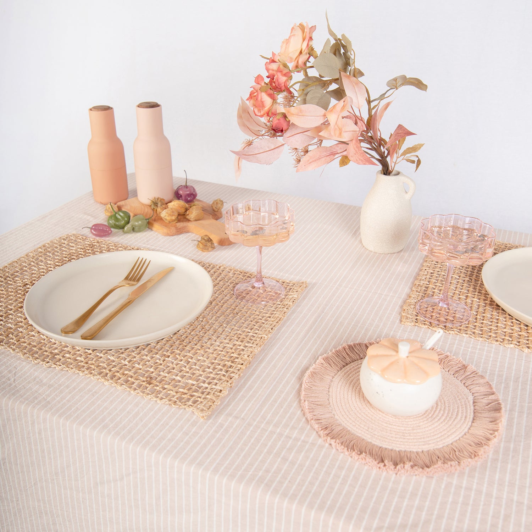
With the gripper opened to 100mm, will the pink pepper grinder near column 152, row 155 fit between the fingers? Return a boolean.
True

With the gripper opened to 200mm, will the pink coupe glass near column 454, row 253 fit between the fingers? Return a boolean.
True

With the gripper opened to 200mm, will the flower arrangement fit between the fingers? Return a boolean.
False

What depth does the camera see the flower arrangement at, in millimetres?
1186mm

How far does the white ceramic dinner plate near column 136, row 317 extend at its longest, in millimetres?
284mm

